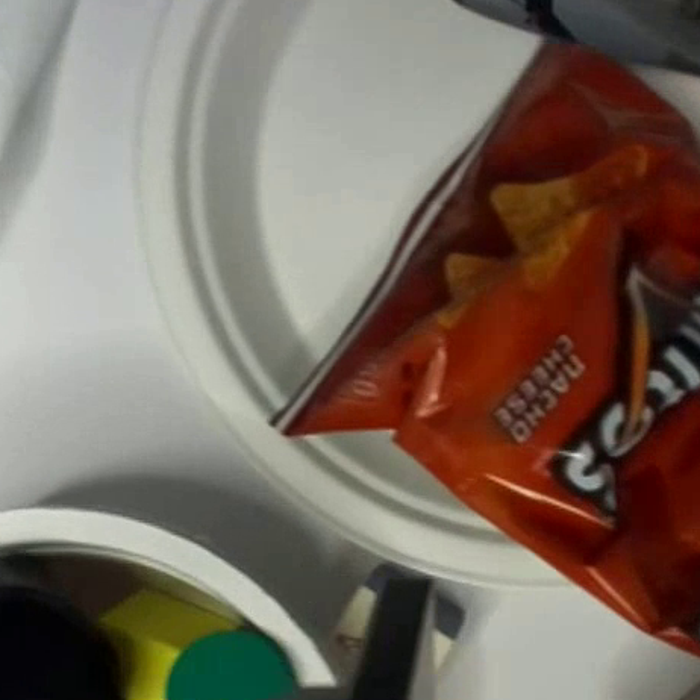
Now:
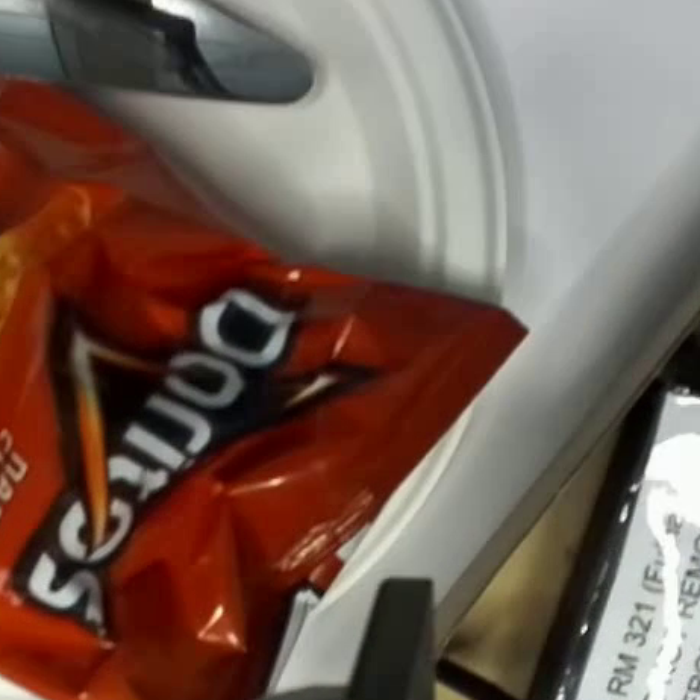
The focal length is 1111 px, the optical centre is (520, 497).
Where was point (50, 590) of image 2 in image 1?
[583, 474]
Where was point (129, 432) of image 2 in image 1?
[667, 351]
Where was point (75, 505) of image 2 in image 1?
[617, 404]
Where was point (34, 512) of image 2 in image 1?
[584, 406]
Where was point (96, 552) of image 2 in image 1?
[619, 448]
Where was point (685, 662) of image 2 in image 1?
out of view
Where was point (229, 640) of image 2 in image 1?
out of view
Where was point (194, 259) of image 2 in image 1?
out of view
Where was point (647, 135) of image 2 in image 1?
out of view
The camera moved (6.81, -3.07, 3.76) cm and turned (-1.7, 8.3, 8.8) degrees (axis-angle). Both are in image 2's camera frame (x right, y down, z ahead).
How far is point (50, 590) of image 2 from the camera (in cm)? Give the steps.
Same point in image 1: (583, 474)
Lens distortion: small
With the camera's turn undone = (583, 474) rotated by (1.7, -8.3, -8.8) degrees = (416, 444)
Shift in x = 416 - 50 = 366 px
Pixels from centre = 416 - 520 = -104 px
Depth = (focal length × move right - pixels from centre × move ahead) / shift = (1111 × 6.81 - (-104) × 3.76) / 366 = (7565.91 - (-391.04)) / 366 = 7956.95 / 366 = 21.7 cm
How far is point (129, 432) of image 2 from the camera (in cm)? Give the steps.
Same point in image 1: (667, 351)
Lens distortion: small
With the camera's turn undone = (667, 351) rotated by (1.7, -8.3, -8.8) degrees = (480, 310)
Shift in x = 480 - 129 = 351 px
Pixels from centre = 480 - 520 = -40 px
Depth = (focal length × move right - pixels from centre × move ahead) / shift = (1111 × 6.81 - (-40) × 3.76) / 351 = (7565.91 - (-150.4)) / 351 = 7716.31 / 351 = 22.0 cm
